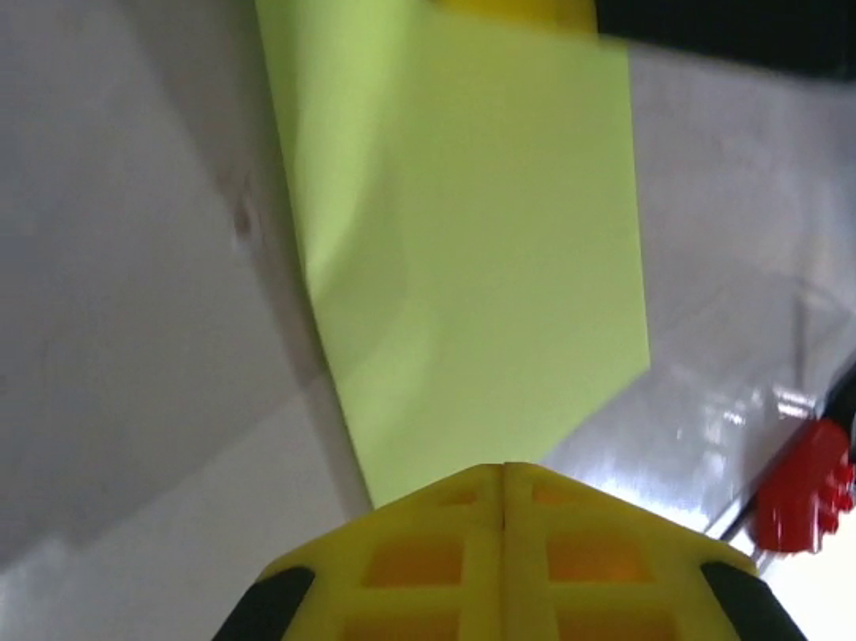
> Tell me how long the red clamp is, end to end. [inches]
Roughly 2.4 inches.
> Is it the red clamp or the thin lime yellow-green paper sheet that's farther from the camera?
The red clamp is further away.
